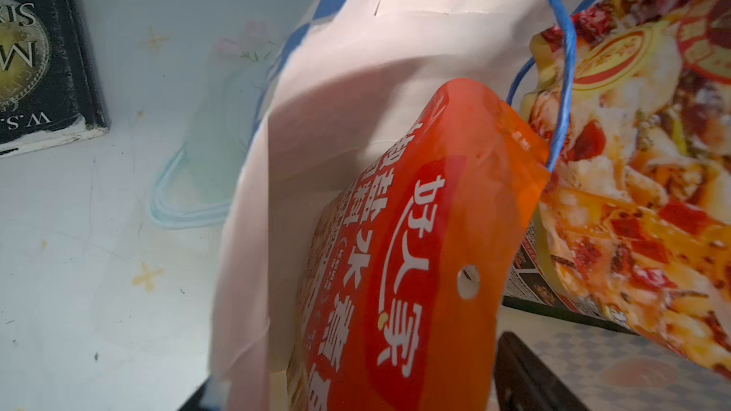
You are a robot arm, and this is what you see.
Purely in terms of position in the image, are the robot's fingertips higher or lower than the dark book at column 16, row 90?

lower

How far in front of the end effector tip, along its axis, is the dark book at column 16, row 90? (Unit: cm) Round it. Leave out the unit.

19

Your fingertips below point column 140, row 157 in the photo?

yes

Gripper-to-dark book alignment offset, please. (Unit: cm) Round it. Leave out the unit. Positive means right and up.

[-30, 2]

